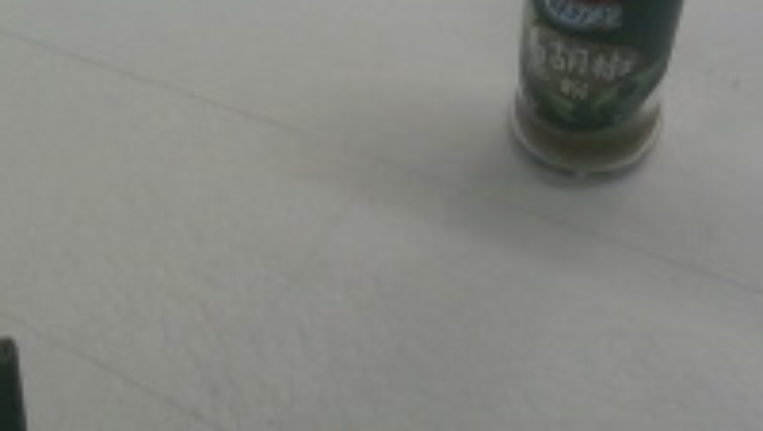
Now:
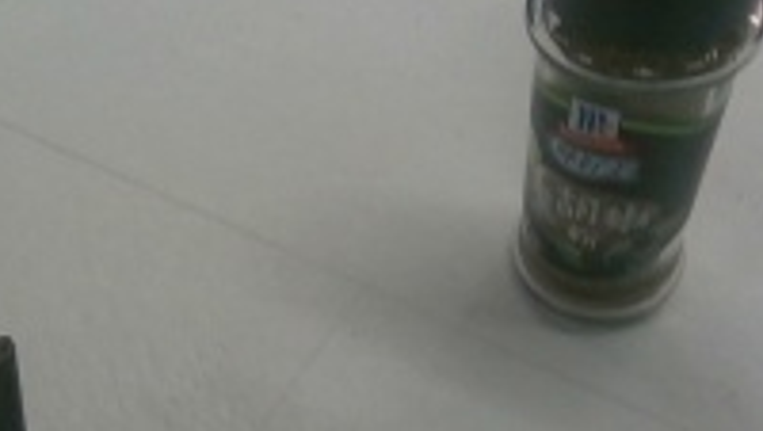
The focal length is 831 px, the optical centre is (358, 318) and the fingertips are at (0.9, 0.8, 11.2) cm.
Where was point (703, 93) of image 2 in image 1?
out of view
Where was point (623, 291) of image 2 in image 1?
[610, 146]
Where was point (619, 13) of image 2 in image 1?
out of view
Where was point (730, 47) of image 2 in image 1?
out of view
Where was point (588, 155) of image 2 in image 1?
[577, 5]
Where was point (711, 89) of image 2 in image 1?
out of view
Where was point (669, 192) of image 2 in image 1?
[649, 39]
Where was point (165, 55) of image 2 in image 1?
out of view
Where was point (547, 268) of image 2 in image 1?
[542, 127]
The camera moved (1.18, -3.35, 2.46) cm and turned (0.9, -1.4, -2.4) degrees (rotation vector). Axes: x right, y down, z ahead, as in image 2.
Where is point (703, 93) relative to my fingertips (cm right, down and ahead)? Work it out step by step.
In image 1: out of view, so can't triangulate
Estimated depth ≈ 14.6 cm
Right of the camera = (x - centre x) × depth / focal length = (703 - 358) × 14.6 / 831 = 6.1 cm
Down from the camera = (y - centre y) × depth / focal length = (93 - 318) × 14.6 / 831 = -4.0 cm
From the fingertips = (right, down, depth) - fingertips = (6.1, -4.0, 14.6) - (0.9, 0.8, 11.2) = (5.2, -4.8, 3.4) cm
Would the fingertips close on that exact spot? no
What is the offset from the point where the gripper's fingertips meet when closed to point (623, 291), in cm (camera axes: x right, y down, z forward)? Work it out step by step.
In image 1: (610, 146)
Lens distortion: small
With the camera's turn undone = (610, 146) rotated by (-0.9, 1.4, 2.4) degrees = (638, 169)
Disparity in y = 169 - 291 = -122 px
Pixels from centre = 169 - 318 = -149 px
Depth = (focal length × move down - pixels from centre × move ahead) / disparity = (831 × (-3.35) - (-149) × 2.46) / (-122) = (-2783.85 - (-366.54)) / (-122) = -2417.31 / (-122) = 19.8 cm
Right of the camera = (x - centre x) × depth / focal length = (623 - 358) × 19.8 / 831 = 6.3 cm
Down from the camera = (y - centre y) × depth / focal length = (291 - 318) × 19.8 / 831 = -0.6 cm
From the fingertips = (right, down, depth) - fingertips = (6.3, -0.6, 19.8) - (0.9, 0.8, 11.2) = (5.4, -1.4, 8.6) cm
Would the fingertips close on that exact spot? no
